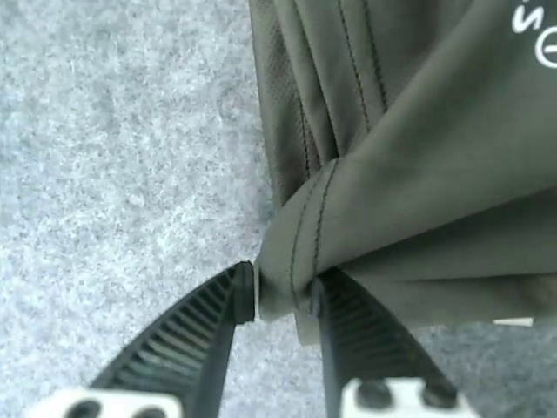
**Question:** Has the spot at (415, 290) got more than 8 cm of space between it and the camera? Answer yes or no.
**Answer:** Yes.

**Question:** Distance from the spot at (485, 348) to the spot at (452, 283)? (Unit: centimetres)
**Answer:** 3.6 cm.

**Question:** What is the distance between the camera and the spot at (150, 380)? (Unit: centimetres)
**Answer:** 8.0 cm.

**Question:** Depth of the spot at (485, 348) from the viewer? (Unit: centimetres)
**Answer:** 14.9 cm.

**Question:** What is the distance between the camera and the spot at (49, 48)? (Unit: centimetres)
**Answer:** 13.2 cm.

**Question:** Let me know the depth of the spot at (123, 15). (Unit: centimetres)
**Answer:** 12.8 cm.

